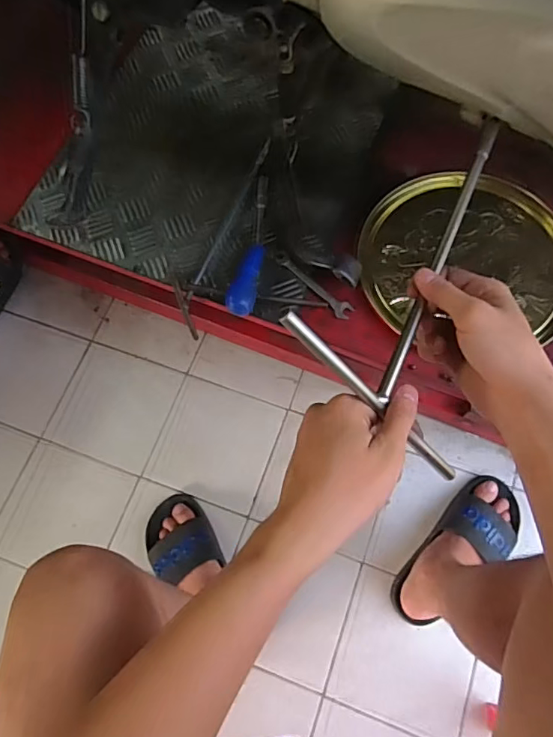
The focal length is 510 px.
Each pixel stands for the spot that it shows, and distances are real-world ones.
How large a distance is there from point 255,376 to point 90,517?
14.46 inches

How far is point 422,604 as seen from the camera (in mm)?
719

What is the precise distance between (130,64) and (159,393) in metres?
0.529

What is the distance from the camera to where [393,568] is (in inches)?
31.97

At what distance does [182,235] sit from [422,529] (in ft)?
1.906

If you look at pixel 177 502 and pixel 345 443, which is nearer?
pixel 345 443

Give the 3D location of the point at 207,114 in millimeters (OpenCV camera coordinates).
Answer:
(-101, -369, 746)

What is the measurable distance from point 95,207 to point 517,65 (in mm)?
512

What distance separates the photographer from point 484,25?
375 millimetres

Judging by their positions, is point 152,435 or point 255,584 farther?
point 152,435

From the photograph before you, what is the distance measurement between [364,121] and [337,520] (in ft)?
2.021

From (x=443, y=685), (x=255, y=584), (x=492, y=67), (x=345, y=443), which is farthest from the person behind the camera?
(x=443, y=685)

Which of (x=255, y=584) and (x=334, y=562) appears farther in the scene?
(x=334, y=562)

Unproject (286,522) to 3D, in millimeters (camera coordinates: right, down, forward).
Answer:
(6, 90, 300)

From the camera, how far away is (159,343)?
972mm

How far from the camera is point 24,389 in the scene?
0.958m

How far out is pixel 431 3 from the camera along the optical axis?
373mm

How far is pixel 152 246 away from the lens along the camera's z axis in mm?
665

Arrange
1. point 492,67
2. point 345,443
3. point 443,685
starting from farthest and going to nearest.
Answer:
point 443,685
point 492,67
point 345,443

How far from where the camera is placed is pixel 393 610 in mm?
790

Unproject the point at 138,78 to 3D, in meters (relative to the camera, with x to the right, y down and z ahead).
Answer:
(-0.206, -0.434, 0.770)

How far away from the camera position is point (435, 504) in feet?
2.723

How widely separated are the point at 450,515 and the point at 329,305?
1.364 feet
